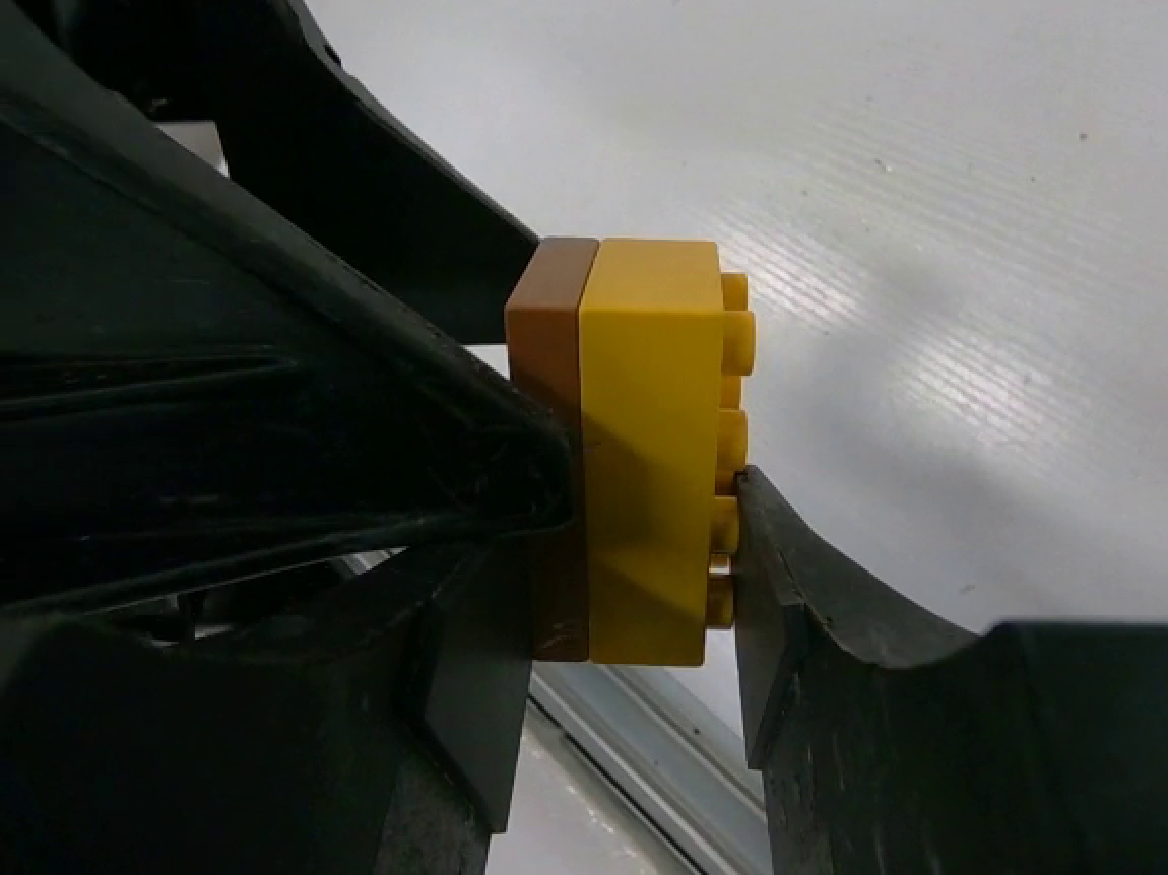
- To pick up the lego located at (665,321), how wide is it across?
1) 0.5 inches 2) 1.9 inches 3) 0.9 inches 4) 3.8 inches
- 3
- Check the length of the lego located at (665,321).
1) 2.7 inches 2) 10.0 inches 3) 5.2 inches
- 1
